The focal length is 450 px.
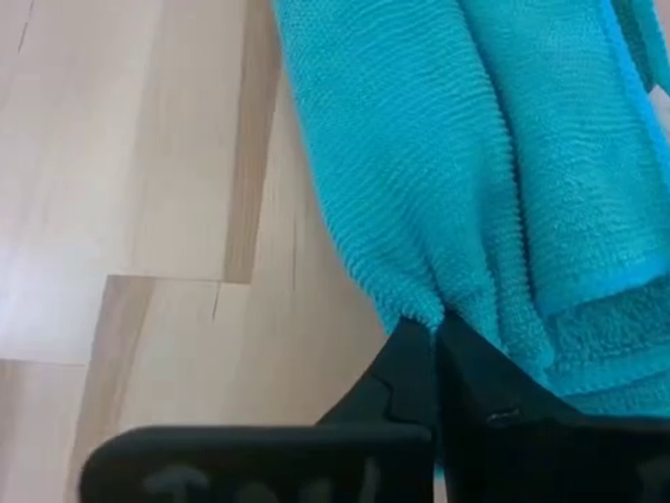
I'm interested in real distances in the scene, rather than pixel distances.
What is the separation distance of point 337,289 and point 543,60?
83 millimetres

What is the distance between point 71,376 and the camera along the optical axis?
133mm

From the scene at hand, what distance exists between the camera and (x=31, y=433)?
0.131m

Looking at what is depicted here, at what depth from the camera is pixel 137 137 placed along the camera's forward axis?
0.147 metres

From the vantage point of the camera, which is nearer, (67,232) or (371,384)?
(371,384)

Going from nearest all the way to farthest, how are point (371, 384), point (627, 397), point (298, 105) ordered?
point (371, 384), point (627, 397), point (298, 105)

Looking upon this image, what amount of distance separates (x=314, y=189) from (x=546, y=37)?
0.250 ft

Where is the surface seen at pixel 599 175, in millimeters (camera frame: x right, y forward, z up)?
(66, 107, 19)

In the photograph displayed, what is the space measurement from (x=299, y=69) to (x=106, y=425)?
0.371 feet

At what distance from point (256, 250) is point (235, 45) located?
0.224 feet

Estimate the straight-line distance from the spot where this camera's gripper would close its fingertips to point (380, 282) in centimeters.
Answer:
1.5

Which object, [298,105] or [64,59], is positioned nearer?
[298,105]

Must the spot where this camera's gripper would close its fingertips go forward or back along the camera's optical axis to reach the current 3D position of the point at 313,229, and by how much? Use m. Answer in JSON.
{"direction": "forward", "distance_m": 0.022}

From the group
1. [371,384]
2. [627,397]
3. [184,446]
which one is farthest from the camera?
[627,397]

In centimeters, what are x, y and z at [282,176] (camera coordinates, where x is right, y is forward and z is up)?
(-1.5, 13.5, 2.2)

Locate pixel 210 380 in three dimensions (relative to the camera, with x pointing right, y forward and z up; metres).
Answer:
(-0.033, 0.125, -0.035)

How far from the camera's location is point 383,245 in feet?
0.378

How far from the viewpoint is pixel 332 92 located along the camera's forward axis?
0.128m

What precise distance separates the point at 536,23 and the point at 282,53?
74mm

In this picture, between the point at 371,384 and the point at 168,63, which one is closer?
the point at 371,384

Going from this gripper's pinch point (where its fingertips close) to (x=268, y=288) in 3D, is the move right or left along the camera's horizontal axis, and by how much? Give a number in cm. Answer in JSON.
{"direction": "left", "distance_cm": 3.9}

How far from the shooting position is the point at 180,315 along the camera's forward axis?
0.131 metres

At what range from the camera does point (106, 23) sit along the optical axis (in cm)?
15.9

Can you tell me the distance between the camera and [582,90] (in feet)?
0.371

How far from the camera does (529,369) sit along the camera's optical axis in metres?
0.106

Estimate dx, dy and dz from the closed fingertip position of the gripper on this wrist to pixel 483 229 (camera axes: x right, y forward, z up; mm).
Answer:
(18, 6, 25)

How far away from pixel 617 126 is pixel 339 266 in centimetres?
8.1
